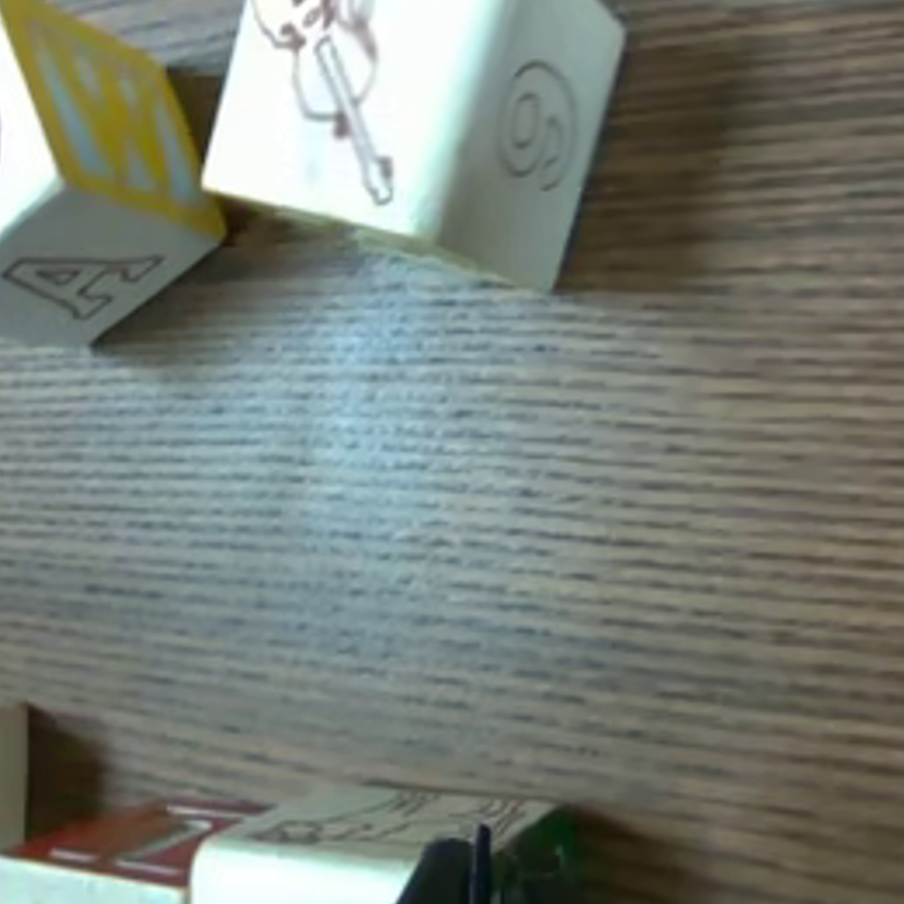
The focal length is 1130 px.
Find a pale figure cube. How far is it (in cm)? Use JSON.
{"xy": [429, 43], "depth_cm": 10.2}
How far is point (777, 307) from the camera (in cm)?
11.8
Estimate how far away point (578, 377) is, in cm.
12.7
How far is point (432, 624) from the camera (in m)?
0.135
